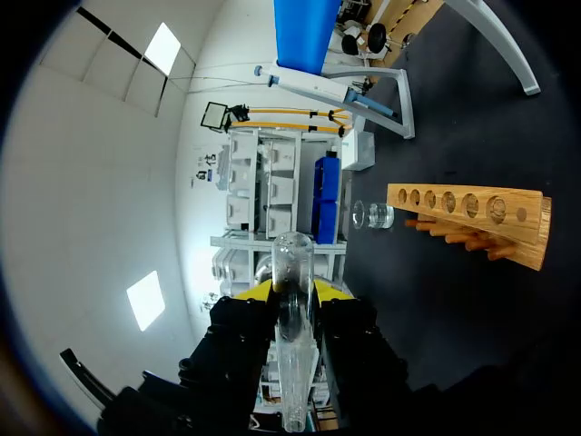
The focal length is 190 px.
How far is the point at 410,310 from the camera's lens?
0.925ft

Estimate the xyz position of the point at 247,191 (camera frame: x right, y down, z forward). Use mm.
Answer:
(-505, -223, 2014)

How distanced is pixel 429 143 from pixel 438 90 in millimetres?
102

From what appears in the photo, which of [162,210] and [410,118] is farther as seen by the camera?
[162,210]

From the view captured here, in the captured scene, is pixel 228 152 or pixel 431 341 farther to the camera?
pixel 228 152

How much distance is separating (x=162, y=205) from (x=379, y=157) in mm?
2551

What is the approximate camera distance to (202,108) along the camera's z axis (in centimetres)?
220.9

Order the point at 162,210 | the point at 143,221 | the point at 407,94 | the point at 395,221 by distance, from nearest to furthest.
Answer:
the point at 407,94, the point at 395,221, the point at 143,221, the point at 162,210

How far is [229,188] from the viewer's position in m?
1.85

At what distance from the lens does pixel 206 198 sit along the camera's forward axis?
2367 millimetres

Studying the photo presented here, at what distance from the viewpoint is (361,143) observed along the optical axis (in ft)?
1.63

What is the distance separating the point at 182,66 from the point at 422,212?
3.19 meters

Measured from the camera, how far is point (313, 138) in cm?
218.3

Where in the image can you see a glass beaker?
(372, 215)

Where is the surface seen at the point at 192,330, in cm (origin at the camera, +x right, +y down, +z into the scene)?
(-188.2, 217.5, 265.7)

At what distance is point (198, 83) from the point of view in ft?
7.06

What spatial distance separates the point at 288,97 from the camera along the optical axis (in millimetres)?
2202

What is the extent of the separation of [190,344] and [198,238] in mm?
2115
